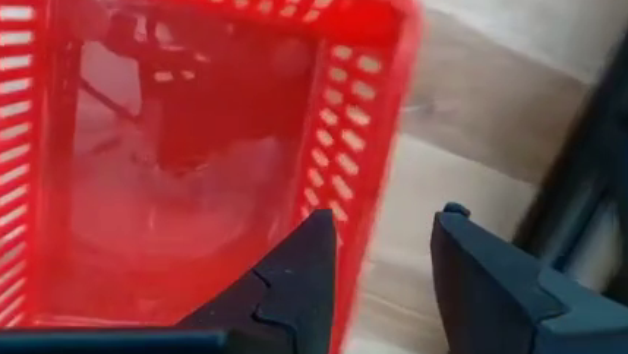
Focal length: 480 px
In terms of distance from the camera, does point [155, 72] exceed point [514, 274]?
Yes.
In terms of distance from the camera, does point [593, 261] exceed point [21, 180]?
Yes.
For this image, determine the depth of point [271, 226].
7 in.
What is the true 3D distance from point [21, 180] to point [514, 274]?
6 in.
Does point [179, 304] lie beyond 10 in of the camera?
No.
